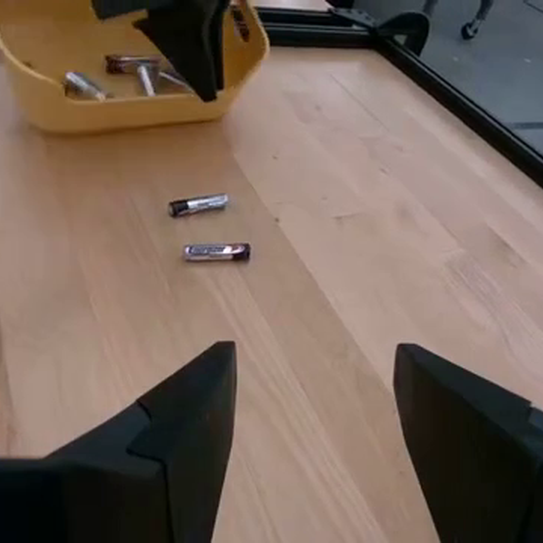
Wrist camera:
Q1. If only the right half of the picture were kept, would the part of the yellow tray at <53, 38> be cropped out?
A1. Yes.

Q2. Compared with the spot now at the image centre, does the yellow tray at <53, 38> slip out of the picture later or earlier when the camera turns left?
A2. Later.

